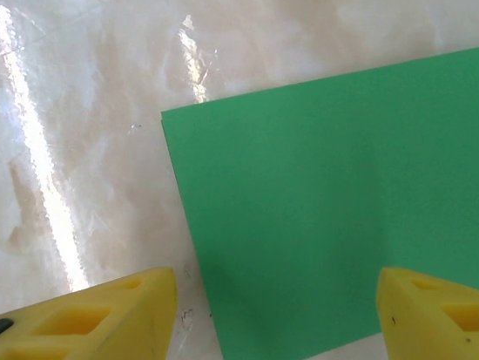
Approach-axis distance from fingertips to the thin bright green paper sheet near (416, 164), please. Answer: roughly 4.8 centimetres
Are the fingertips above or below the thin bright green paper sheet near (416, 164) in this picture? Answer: below
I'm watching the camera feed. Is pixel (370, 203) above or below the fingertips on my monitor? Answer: above
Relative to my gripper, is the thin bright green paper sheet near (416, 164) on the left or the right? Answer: right
